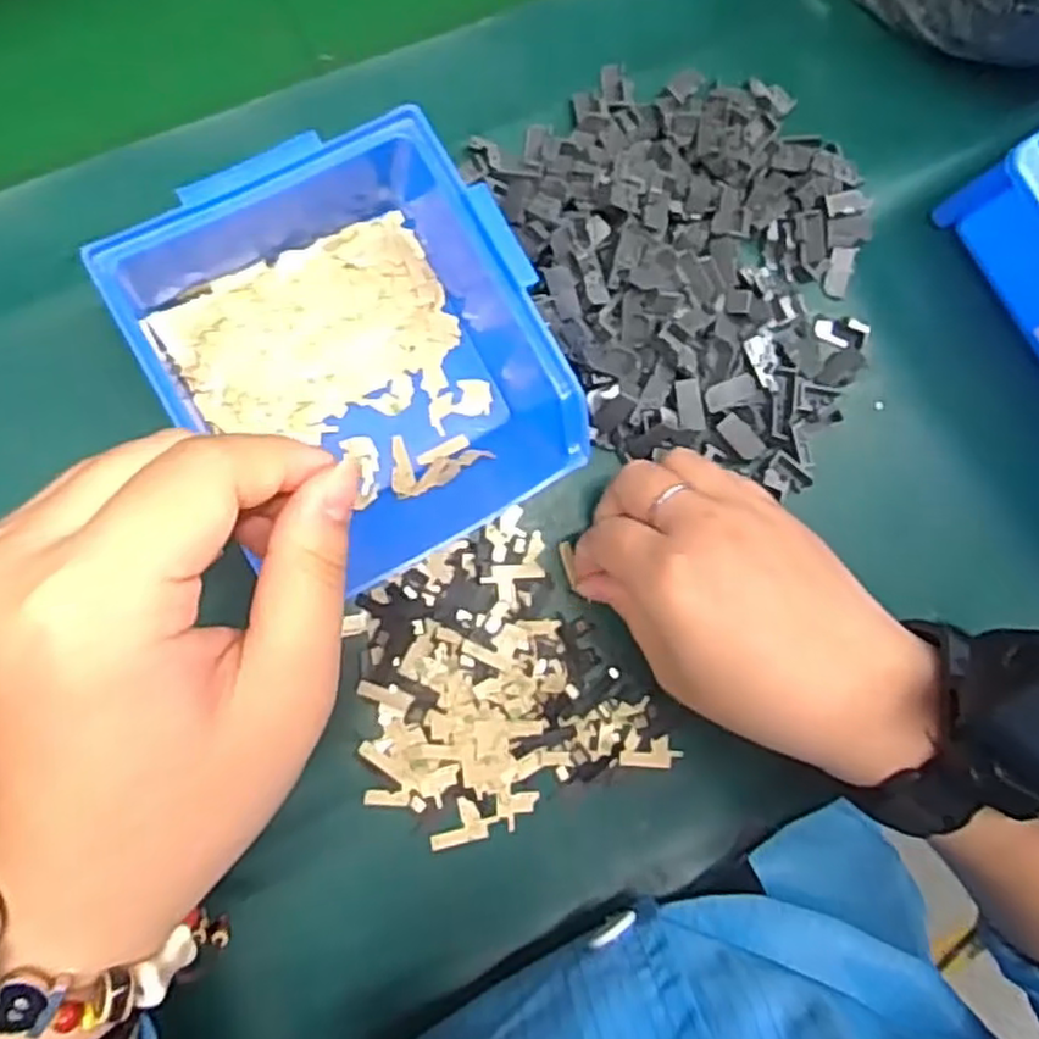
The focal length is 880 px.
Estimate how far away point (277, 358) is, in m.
0.285
